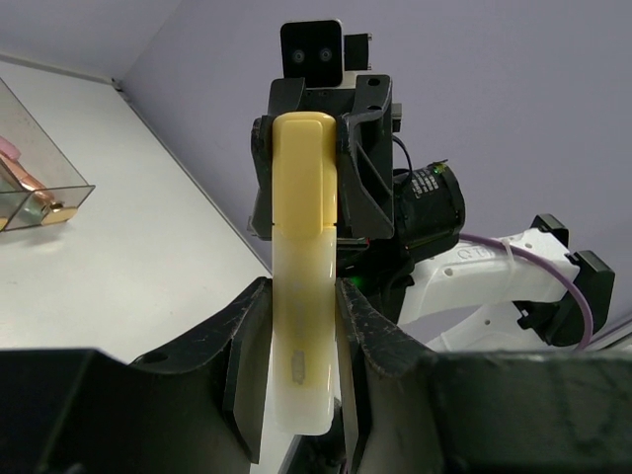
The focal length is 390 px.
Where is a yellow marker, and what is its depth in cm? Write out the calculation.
Pixel: (303, 135)
Edge pixels: (305, 113), (305, 434)
Size in the image = 434 - 113 = 321 px
Real size ≈ 11.7 cm
Depth = focal length × real size / size in the image = 390 × 11.7 / 321 = 14.2 cm
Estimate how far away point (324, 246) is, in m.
0.14
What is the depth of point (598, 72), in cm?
62.0
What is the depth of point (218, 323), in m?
0.10
